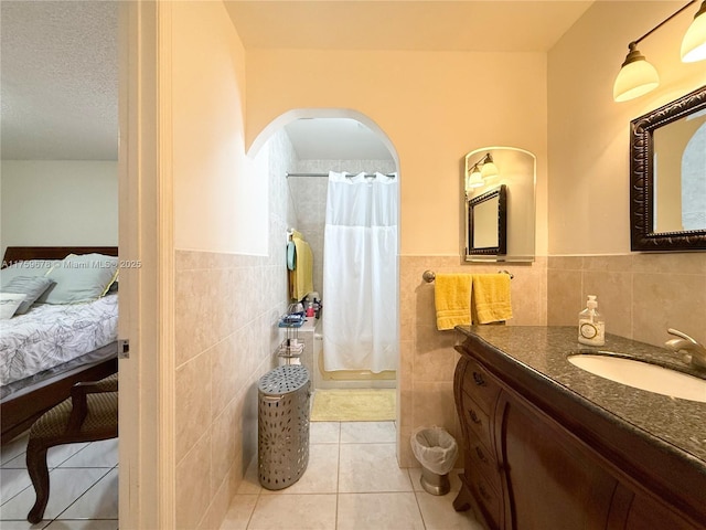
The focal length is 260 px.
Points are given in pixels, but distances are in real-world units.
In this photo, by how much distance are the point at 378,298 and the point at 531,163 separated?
158 cm

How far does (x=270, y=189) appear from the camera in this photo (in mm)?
1968

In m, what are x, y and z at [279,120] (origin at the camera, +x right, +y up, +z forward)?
(-0.42, 0.82, 1.46)

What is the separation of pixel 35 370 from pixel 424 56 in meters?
2.67

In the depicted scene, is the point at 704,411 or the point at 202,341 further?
the point at 202,341

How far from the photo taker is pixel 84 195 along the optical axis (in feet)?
3.66

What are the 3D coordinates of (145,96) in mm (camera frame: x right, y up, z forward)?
(-634, 513, 785)

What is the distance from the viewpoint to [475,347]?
103 centimetres

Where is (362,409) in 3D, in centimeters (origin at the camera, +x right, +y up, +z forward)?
(8, -117, 210)

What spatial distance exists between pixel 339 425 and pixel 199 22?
7.67 ft

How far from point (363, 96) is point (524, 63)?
92 centimetres

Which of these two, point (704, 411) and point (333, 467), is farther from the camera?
point (333, 467)

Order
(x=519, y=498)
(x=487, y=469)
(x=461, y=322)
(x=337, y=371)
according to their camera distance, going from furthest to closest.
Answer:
(x=337, y=371) > (x=461, y=322) > (x=487, y=469) > (x=519, y=498)

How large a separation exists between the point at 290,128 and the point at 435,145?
5.24ft

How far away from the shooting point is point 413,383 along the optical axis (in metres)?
1.45

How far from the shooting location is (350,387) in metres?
2.44

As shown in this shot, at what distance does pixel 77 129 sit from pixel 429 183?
2128mm

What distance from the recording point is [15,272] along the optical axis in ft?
3.28

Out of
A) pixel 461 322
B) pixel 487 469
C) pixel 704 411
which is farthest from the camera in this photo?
pixel 461 322

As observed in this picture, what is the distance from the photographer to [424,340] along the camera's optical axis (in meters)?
1.45

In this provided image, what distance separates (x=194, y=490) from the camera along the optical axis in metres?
0.96

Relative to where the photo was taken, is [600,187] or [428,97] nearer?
[600,187]

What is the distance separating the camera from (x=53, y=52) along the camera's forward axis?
4.22ft
